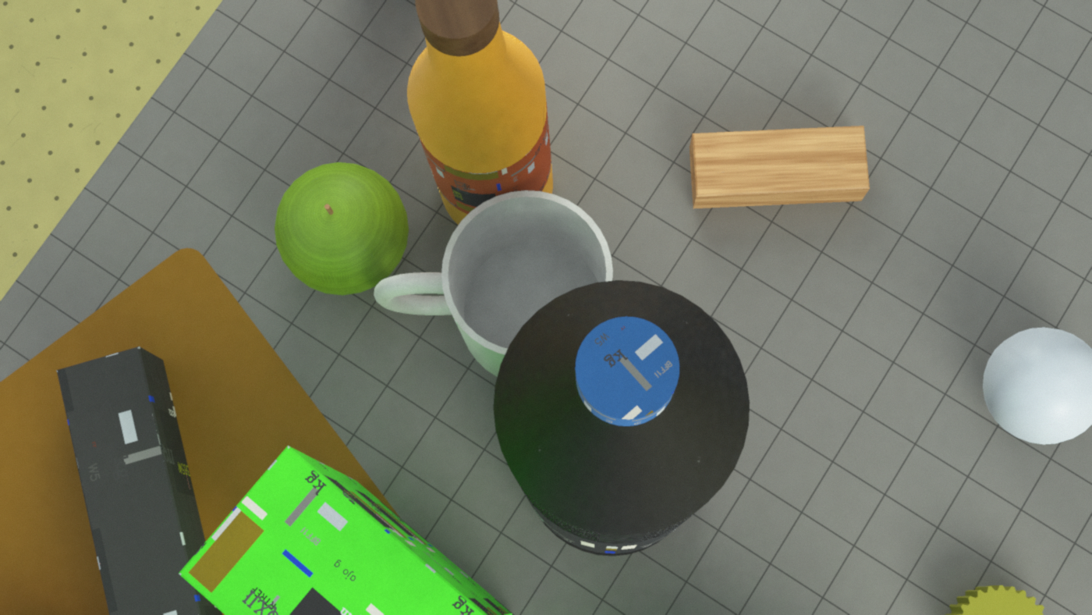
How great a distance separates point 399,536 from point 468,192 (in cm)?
17.3

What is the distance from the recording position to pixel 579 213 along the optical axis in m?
0.643

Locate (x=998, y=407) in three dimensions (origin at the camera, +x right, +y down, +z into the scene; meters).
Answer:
(0.218, 0.048, 0.670)

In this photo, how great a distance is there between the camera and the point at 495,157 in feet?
1.970

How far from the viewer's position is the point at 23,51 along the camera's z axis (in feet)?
5.687

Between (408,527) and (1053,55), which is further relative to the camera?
(1053,55)

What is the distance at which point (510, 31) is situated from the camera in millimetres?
755

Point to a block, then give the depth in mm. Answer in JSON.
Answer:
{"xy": [778, 167], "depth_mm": 710}

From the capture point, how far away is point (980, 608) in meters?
0.664

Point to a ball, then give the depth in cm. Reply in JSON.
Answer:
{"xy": [1040, 385], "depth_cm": 65.2}

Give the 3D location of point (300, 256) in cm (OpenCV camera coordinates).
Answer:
(-12.0, -2.5, 67.9)

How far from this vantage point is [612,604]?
691mm

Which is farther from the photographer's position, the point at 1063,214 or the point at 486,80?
the point at 1063,214

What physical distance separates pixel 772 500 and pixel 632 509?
25.9 cm

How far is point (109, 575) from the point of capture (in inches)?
25.99

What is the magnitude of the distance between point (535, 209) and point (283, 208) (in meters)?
0.126

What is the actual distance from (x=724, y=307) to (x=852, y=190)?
8.8 cm

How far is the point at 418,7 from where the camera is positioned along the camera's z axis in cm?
51.1

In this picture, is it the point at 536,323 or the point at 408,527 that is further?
the point at 408,527
